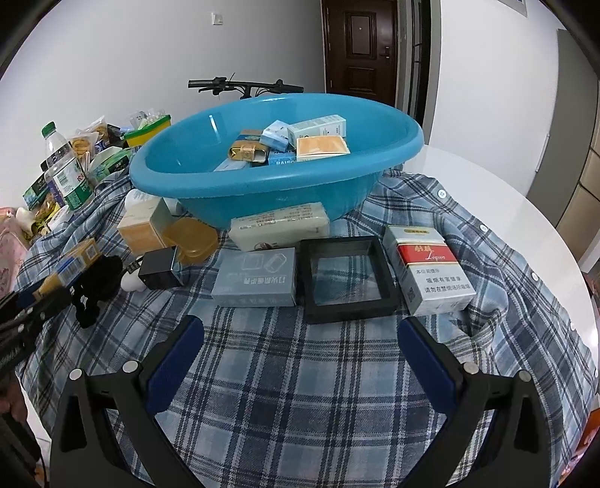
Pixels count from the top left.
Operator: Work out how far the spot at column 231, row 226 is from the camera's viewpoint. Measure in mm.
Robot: 171 millimetres
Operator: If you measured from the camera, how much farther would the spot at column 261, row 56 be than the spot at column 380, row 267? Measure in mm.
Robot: 1147 millimetres
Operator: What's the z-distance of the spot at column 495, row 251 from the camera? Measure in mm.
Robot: 200 millimetres
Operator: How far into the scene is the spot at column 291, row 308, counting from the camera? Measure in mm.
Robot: 175 millimetres
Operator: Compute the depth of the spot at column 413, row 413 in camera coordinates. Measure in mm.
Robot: 111 millimetres
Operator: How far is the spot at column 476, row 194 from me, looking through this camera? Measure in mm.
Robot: 285 millimetres
